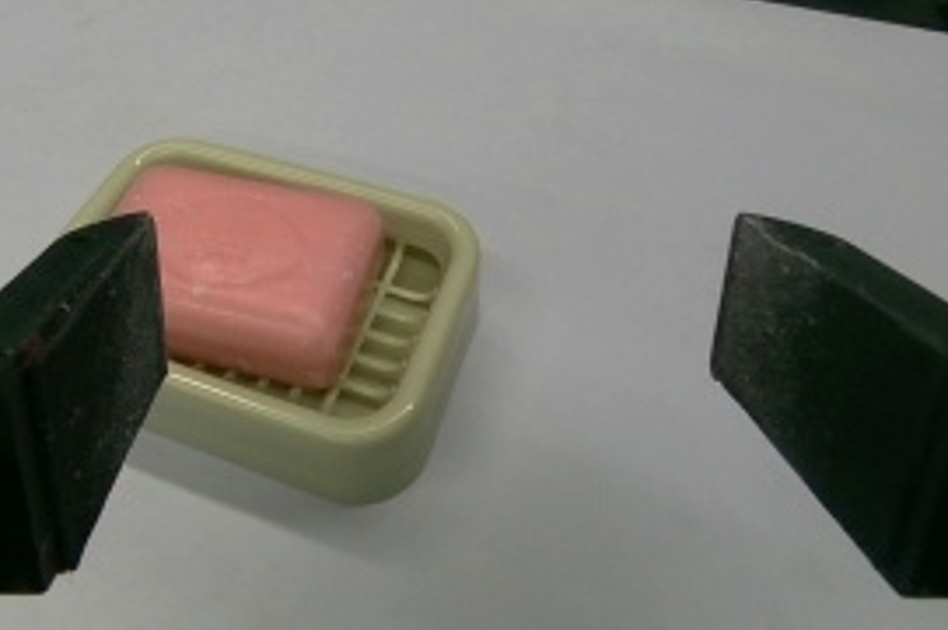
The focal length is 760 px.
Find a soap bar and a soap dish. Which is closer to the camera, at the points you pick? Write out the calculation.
Soap bar: at (271, 246), depth ≈ 20.7 cm
Soap dish: at (337, 439), depth ≈ 18.5 cm
Depths: 18.5 < 20.7
Closer to the camera: soap dish
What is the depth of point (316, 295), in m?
0.198
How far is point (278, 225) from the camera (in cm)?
21.2
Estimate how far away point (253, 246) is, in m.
0.207
